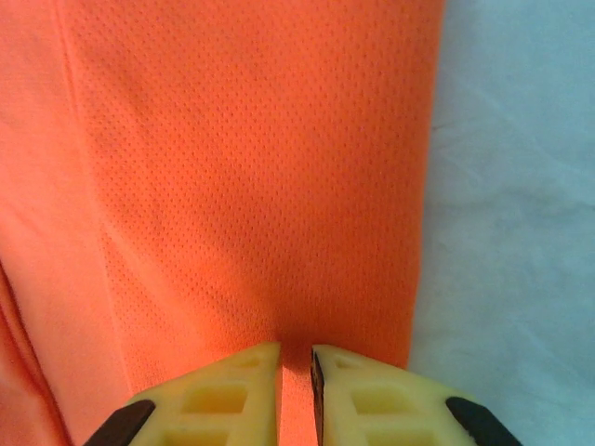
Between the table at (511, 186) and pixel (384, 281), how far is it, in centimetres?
3.2cm

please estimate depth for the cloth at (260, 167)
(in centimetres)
8.2cm

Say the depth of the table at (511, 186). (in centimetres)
6.3cm

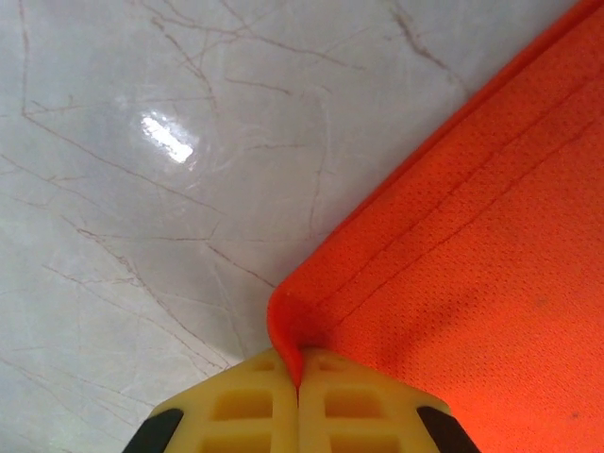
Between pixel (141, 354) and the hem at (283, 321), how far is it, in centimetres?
4.2cm

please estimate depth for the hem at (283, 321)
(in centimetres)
8.2cm

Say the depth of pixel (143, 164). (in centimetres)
6.8cm

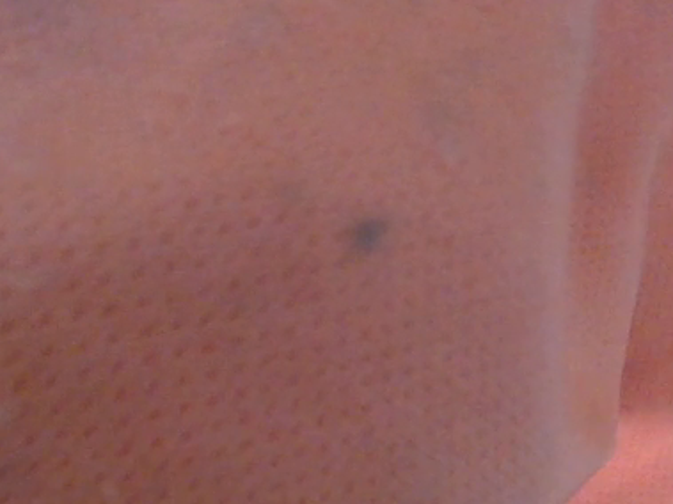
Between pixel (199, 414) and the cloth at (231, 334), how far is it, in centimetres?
0.8cm

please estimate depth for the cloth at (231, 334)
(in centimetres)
6.6cm

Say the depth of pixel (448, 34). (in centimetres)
8.4cm

